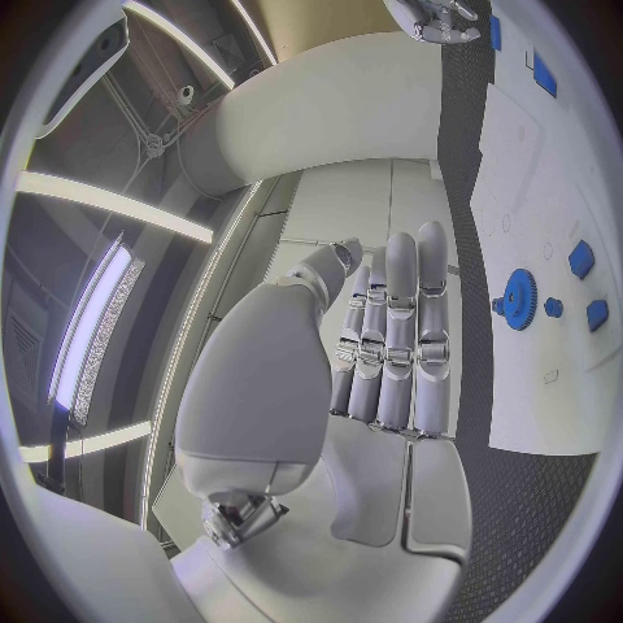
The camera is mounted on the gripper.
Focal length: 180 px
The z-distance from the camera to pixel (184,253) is 62.5 inches.
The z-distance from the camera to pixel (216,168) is 57.6 inches.
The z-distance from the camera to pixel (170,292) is 58.5 inches.
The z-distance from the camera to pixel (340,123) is 40.2 inches.
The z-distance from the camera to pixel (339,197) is 55.0 inches.
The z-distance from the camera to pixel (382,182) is 52.4 inches.
